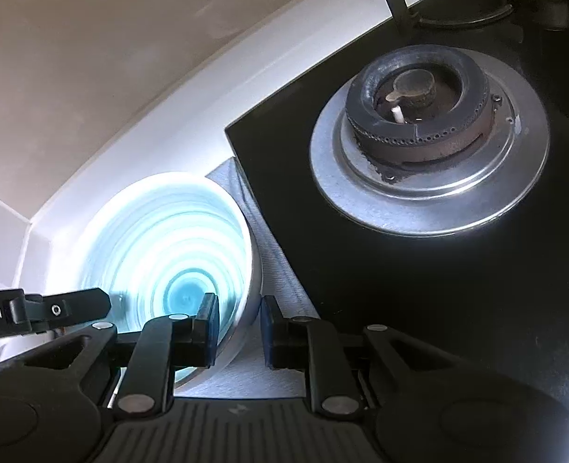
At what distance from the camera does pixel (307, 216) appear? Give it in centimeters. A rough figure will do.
27 centimeters from the camera.
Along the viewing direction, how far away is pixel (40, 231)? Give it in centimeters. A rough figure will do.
Looks like 48 centimeters.
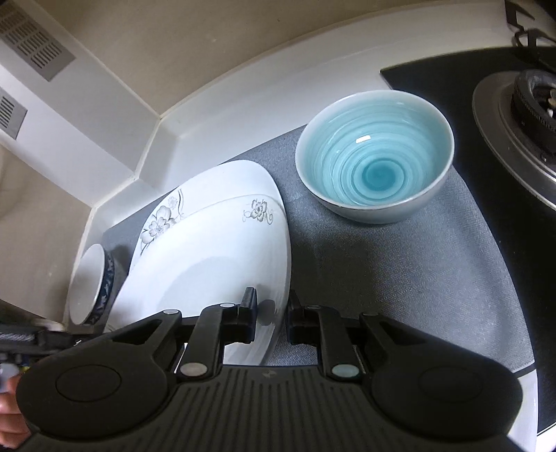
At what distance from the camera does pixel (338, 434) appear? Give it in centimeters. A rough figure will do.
4 centimeters from the camera.
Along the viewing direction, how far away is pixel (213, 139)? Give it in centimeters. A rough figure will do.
Looks like 37 centimeters.
